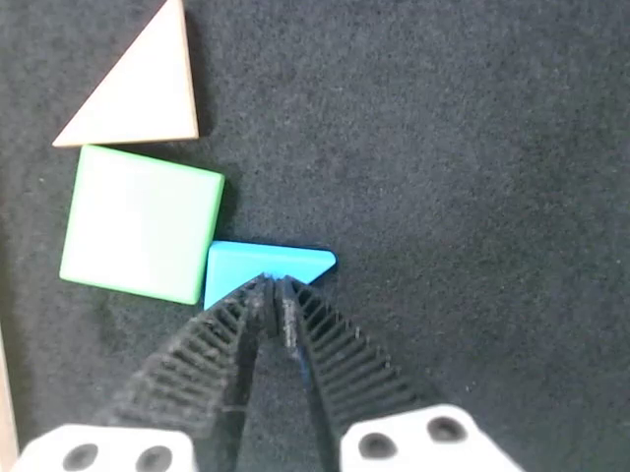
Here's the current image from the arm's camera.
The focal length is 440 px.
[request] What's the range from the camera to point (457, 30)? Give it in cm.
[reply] 12.1 centimetres.
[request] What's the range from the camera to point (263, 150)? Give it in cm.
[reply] 12.3 centimetres.
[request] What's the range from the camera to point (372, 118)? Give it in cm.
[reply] 12.3 centimetres.
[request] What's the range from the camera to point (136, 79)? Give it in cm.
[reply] 11.4 centimetres.
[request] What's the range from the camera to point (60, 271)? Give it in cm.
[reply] 12.5 centimetres.
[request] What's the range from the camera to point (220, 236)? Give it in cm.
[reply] 12.5 centimetres.
